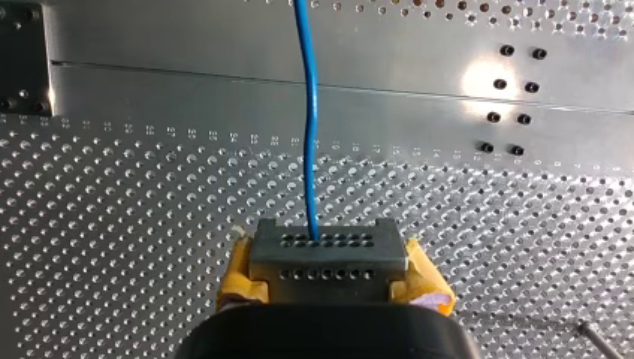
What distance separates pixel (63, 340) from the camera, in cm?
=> ~50.8 centimetres
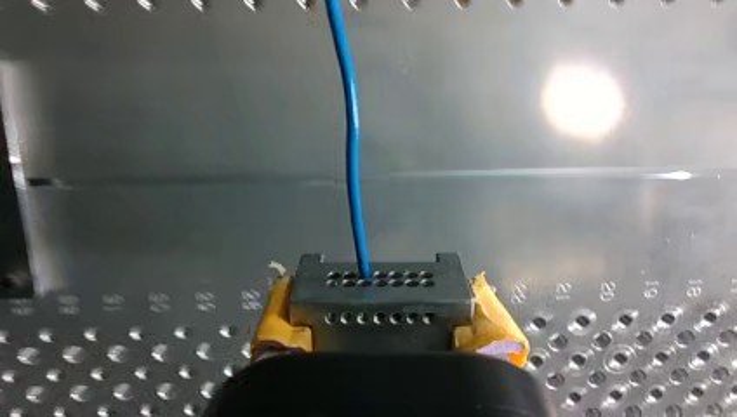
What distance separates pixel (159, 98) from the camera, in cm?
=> ~20.9 centimetres
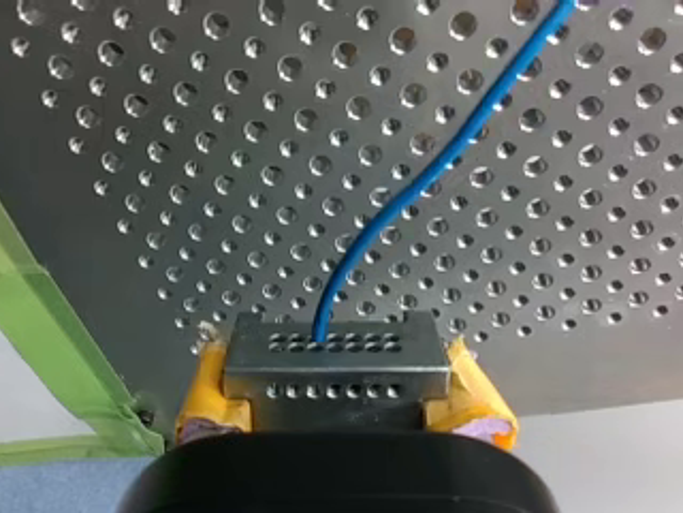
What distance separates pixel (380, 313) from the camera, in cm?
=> ~30.8 centimetres
